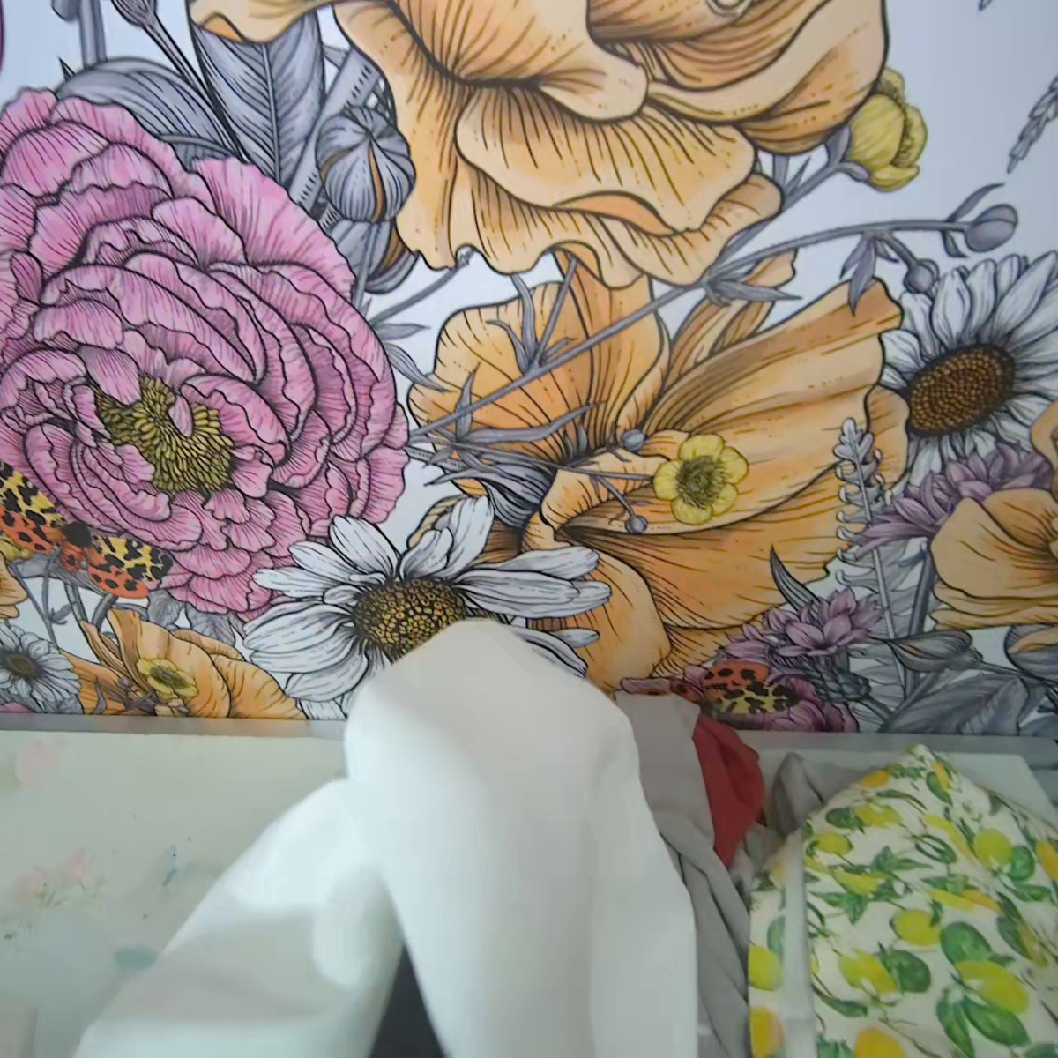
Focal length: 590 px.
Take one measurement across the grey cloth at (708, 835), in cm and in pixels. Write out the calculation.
Physical size ≈ 19.7 cm
Edge pixels: (675, 697), (749, 1006)
Size in pixels = sqrt((749 - 675)^2 + (1006 - 697)^2) = 318 px
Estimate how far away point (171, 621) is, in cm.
56.1
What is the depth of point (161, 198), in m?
0.332
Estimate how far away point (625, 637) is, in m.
0.496
